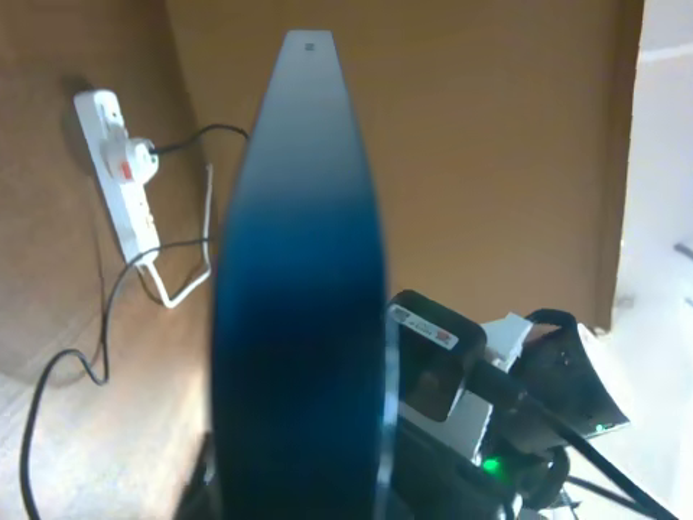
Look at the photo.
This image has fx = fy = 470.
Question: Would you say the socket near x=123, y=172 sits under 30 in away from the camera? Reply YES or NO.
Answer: YES

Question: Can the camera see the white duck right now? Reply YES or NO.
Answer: NO

